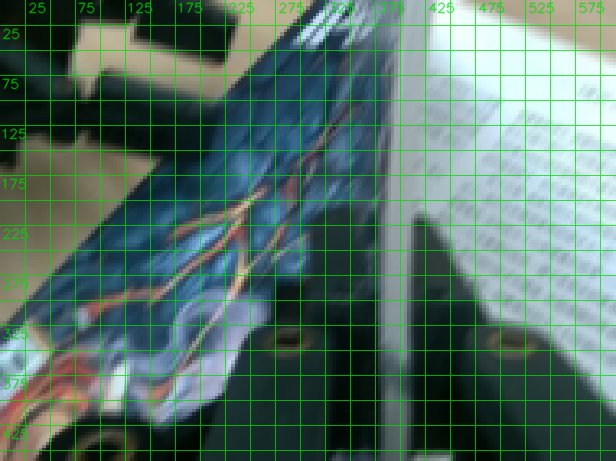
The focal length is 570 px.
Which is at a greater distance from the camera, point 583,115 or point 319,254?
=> point 583,115
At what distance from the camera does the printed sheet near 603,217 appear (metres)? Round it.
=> 0.17
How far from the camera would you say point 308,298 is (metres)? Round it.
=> 0.08
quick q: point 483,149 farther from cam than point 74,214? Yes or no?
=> No.
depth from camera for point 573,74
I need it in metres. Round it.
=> 0.20
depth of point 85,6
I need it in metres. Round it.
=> 0.22
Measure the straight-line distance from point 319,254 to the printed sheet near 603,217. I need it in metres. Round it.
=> 0.12
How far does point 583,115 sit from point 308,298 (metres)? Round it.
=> 0.15
